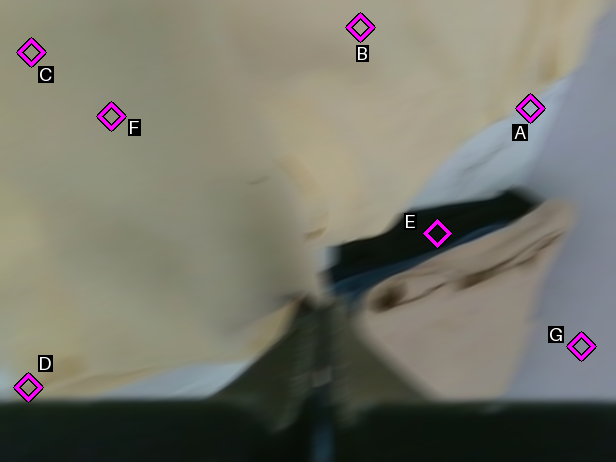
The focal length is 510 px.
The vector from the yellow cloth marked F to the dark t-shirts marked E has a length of 28.3 centimetres.
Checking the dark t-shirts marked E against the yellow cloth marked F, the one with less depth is the yellow cloth.
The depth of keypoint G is 48.2 centimetres.
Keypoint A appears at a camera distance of 42.7 centimetres.
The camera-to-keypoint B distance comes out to 26.9 centimetres.
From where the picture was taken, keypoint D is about 24.9 centimetres away.
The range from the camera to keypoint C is 17.6 centimetres.
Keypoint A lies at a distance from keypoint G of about 23.7 centimetres.
